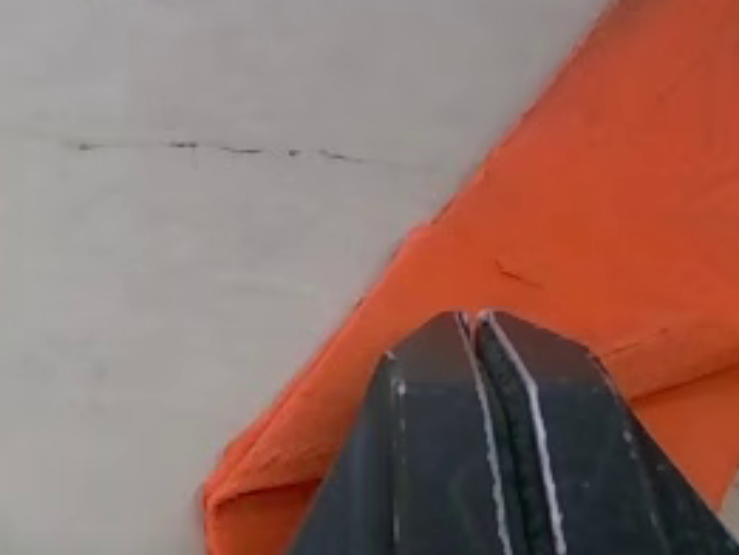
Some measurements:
By my estimate, pixel x=451, y=550 is 0.064 meters from the camera.
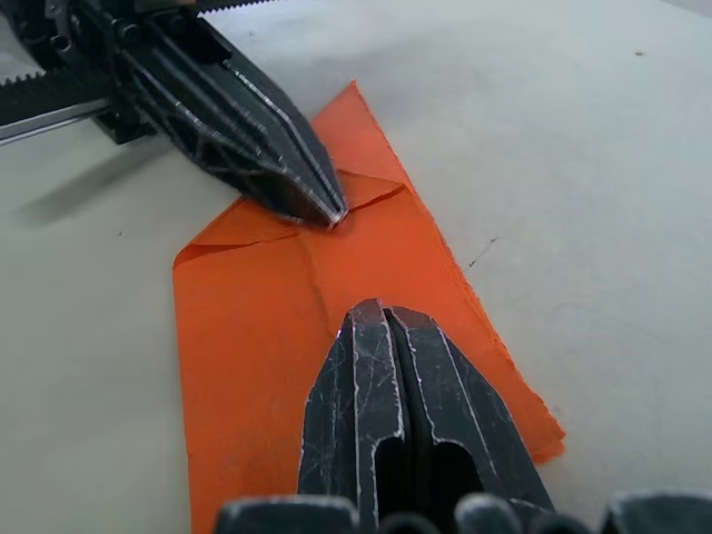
By my estimate, pixel x=299, y=251 is 0.116 meters from the camera.
